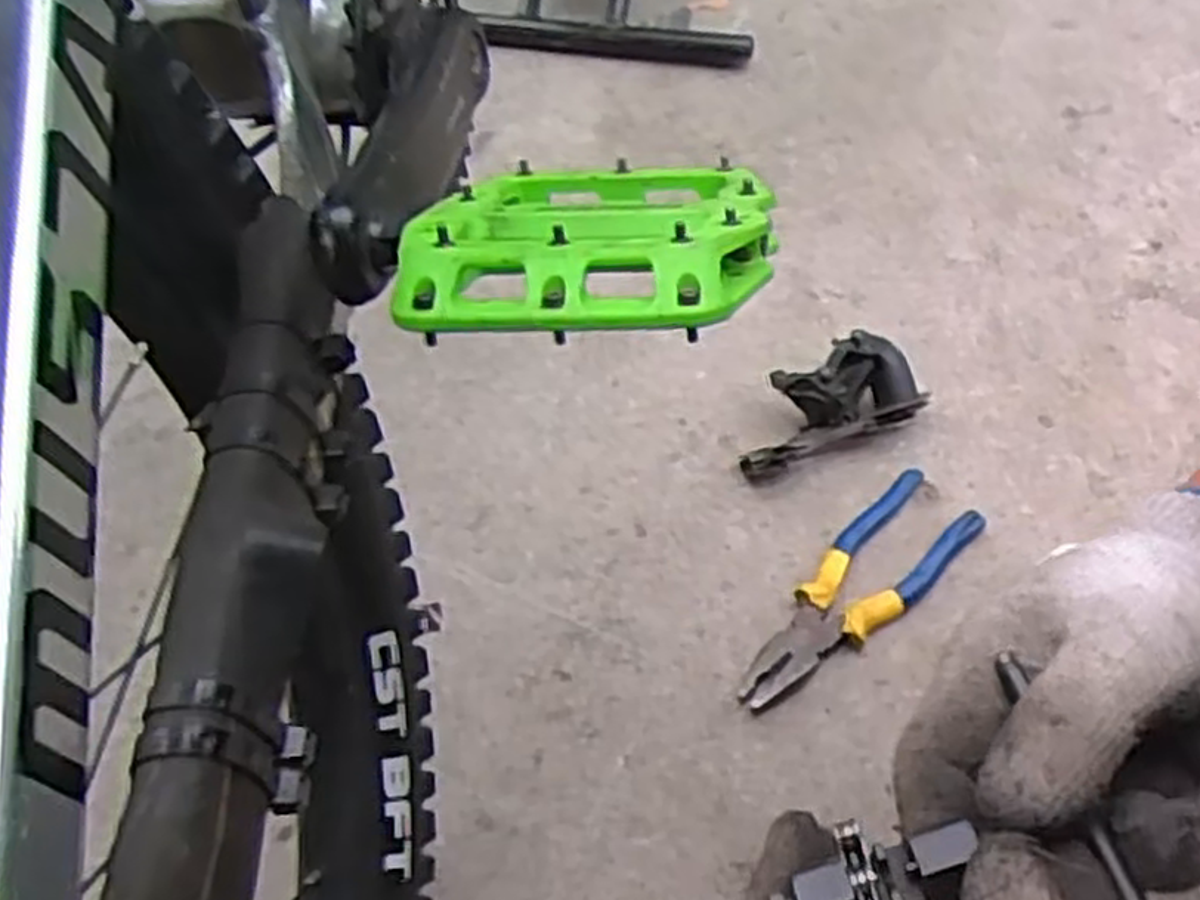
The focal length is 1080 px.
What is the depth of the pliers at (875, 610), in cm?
67.6
